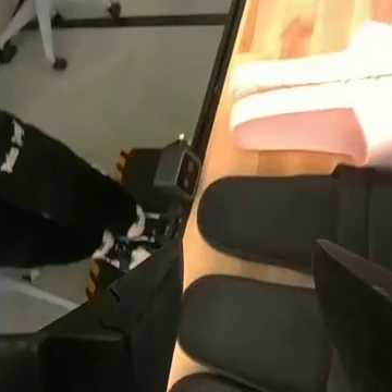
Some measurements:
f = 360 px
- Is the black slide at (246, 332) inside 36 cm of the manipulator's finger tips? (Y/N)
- Y.
